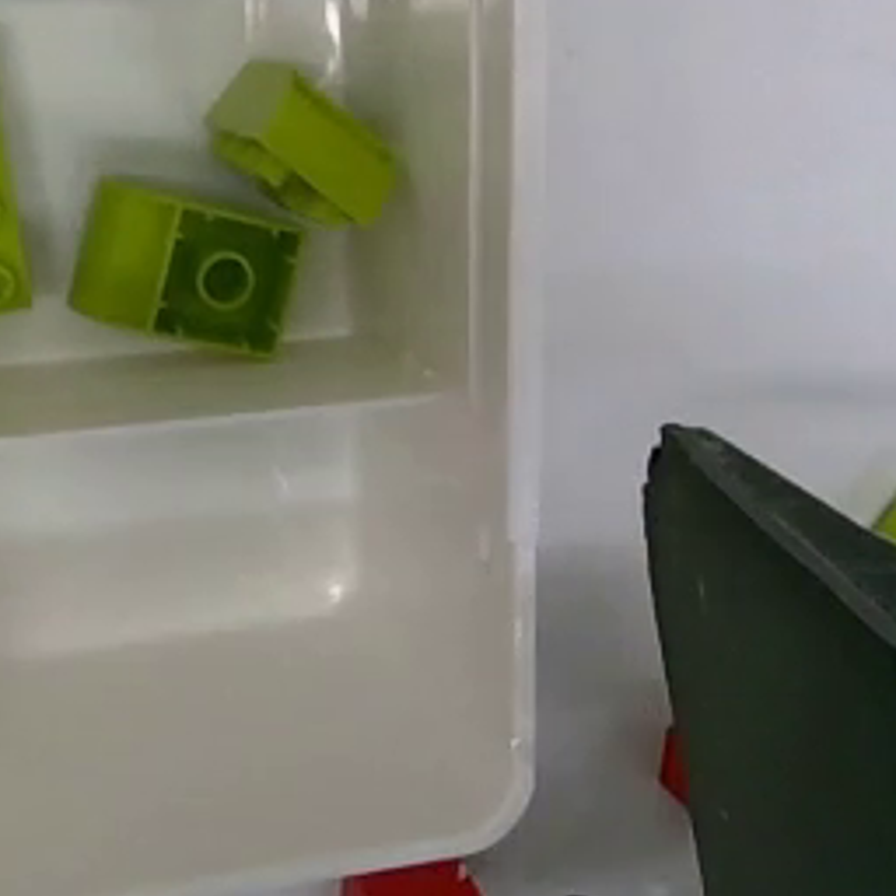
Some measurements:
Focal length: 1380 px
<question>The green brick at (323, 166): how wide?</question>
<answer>~2.3 centimeters</answer>
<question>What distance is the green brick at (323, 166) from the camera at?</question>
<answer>~29.1 centimeters</answer>
